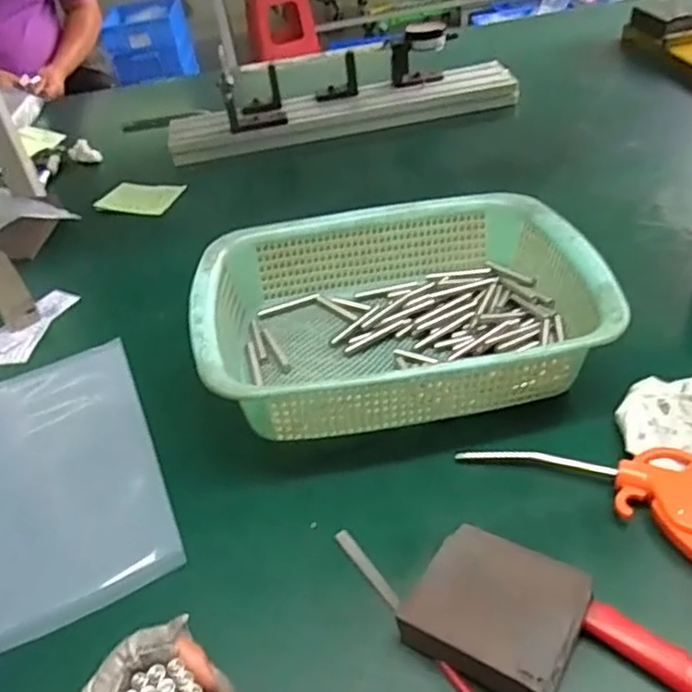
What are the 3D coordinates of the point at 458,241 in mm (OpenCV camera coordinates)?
(103, -96, 608)

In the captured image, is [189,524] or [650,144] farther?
[650,144]

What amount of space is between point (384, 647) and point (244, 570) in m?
0.100

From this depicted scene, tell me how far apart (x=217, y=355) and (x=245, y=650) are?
0.185 metres

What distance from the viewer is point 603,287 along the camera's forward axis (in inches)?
18.46

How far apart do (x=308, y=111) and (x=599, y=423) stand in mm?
682

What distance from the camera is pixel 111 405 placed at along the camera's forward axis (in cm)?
56.9

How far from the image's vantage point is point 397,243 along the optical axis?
1.983ft

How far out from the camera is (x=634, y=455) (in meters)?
0.428

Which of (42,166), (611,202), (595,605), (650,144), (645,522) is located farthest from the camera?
(42,166)

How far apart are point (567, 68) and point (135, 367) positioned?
83.2 cm

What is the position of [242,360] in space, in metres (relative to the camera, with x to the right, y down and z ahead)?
(-0.084, 0.012, 0.537)

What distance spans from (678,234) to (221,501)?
0.509 metres

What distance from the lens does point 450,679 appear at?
0.342 meters

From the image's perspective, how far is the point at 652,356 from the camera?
582 millimetres

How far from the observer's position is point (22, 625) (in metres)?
0.405

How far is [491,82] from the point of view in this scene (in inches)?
37.57

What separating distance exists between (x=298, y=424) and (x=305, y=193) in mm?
599

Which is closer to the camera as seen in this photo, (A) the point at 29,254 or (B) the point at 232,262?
(B) the point at 232,262

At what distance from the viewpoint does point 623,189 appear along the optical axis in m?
0.720

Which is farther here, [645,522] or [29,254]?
[29,254]

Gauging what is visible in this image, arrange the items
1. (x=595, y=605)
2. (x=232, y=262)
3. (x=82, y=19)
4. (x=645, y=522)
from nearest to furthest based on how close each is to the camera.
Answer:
(x=595, y=605) < (x=645, y=522) < (x=232, y=262) < (x=82, y=19)

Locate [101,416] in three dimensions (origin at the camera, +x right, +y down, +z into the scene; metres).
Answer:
(-0.208, 0.060, 0.561)
